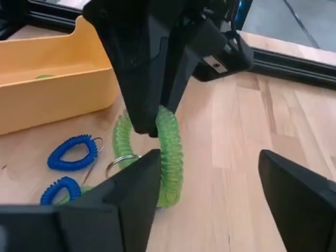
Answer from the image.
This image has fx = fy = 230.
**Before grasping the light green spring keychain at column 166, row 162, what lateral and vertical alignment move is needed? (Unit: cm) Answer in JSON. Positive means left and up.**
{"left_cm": 2.0, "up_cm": 0.1}

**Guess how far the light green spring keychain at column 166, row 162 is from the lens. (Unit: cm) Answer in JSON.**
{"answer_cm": 11.0}

